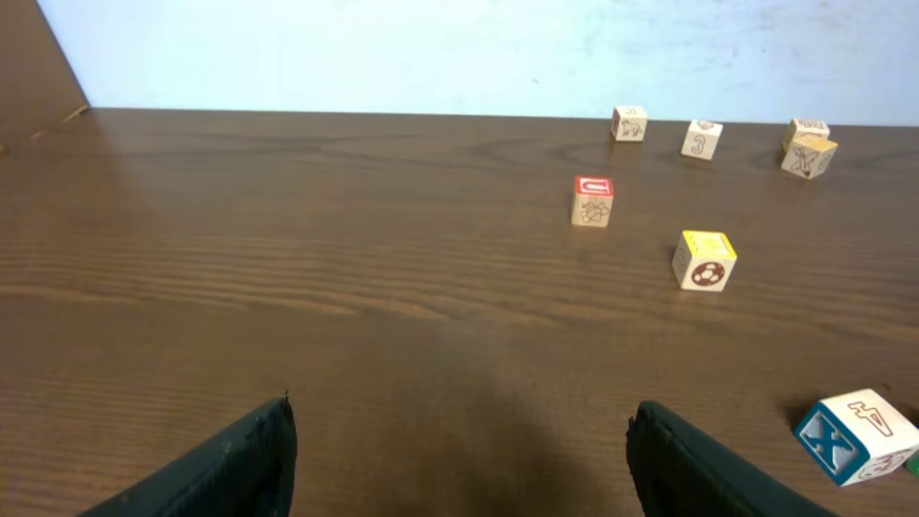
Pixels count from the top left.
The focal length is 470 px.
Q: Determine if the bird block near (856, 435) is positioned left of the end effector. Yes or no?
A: no
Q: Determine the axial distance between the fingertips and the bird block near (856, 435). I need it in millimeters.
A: approximately 80 millimeters
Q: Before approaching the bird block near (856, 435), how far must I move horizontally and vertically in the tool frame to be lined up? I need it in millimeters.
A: right: 176 millimeters; down: 89 millimeters
